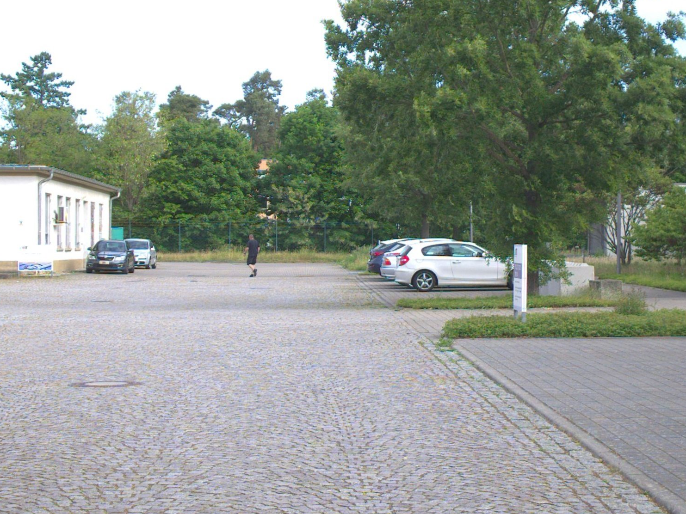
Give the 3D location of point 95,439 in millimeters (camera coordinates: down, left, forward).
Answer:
(1354, 1849, 11818)

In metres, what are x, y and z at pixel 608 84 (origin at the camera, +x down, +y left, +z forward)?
(-3.38, -5.23, 31.30)

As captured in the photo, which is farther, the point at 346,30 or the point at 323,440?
the point at 346,30

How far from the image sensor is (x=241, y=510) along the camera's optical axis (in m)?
8.80

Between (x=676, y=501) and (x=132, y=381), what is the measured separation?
918cm

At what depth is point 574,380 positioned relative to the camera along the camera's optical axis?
1672 cm

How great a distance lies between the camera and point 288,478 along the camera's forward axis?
10.1 metres

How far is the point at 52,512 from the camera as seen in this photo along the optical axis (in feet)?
29.4

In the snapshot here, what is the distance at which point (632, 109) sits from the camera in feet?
106

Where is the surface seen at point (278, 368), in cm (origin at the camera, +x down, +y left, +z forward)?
(130, 76, 1856)

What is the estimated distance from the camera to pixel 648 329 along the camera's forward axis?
23205 millimetres

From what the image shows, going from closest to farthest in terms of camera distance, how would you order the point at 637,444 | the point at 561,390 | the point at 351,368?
the point at 637,444, the point at 561,390, the point at 351,368

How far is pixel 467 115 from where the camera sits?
3153cm

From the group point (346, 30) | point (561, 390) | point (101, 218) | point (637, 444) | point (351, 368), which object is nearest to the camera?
point (637, 444)

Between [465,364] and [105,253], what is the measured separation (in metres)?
49.6

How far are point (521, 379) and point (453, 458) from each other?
588cm

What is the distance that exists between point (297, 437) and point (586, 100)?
21111 mm

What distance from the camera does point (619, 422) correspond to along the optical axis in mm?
12949

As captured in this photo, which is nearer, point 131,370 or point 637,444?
point 637,444

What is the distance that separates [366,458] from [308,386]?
17.8 feet

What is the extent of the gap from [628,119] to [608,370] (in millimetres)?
14858

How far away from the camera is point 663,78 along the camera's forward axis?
33.0 metres

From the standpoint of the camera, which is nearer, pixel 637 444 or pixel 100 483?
pixel 100 483
